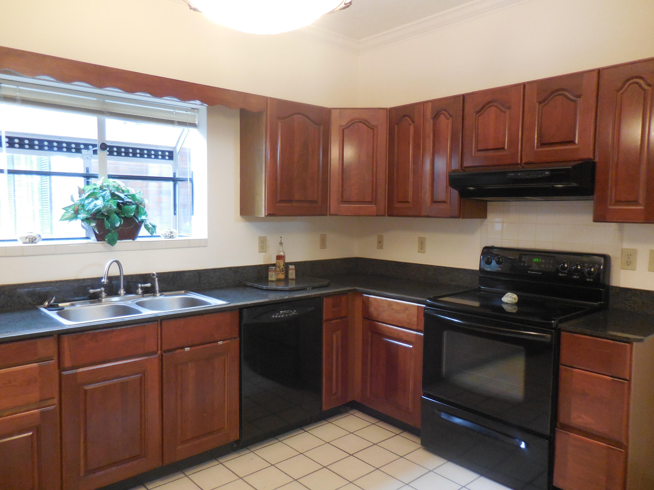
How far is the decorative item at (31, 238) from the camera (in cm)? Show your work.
Opposite edges: (17, 238), (41, 237)
True span ≈ 13.7 cm
Span in the image = √((41 − 17)² + (238 − 237)²) = 24 px
Focal length ≈ 470 px
Distance from the camera = focal length × true span / span in the image = 470 × 13.7 / 24 = 268.3 cm
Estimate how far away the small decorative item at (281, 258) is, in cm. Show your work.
Opposite edges: (280, 238), (280, 279)
True span ≈ 30.1 cm
Span in the image = 279 − 238 = 41 px
Distance from the camera = focal length × true span / span in the image = 470 × 30.1 / 41 = 345.0 cm
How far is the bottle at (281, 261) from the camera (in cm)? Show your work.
Opposite edges: (280, 238), (280, 279)
True span ≈ 30.0 cm
Span in the image = 279 − 238 = 41 px
Distance from the camera = focal length × true span / span in the image = 470 × 30.0 / 41 = 343.9 cm
